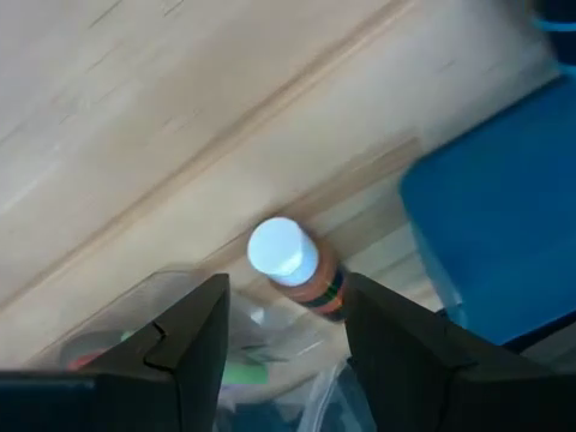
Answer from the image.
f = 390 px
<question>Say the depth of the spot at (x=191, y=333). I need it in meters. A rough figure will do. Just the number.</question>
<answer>0.07</answer>
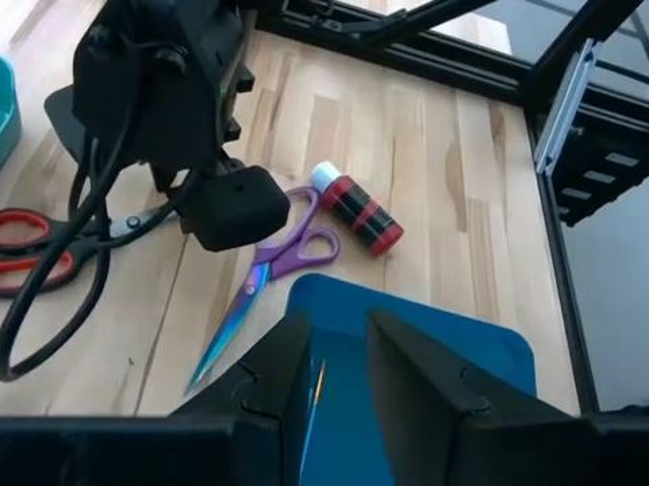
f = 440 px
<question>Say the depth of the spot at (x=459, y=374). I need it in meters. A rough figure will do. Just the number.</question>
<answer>0.07</answer>
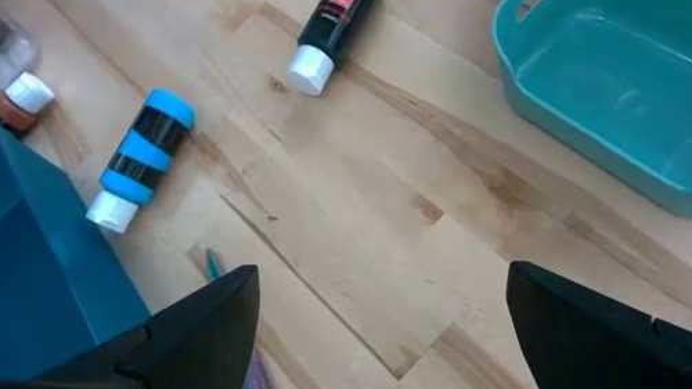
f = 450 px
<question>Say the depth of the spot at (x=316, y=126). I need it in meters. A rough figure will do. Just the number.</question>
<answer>0.31</answer>
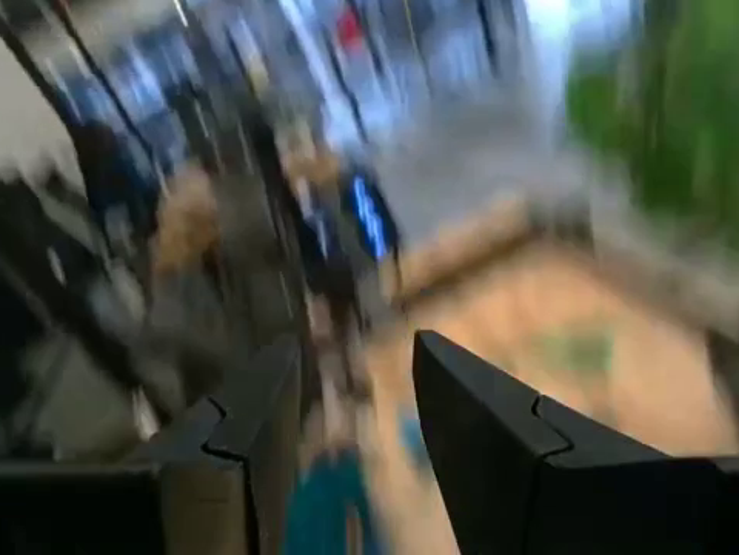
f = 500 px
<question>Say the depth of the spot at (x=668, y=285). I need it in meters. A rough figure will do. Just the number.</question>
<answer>0.70</answer>
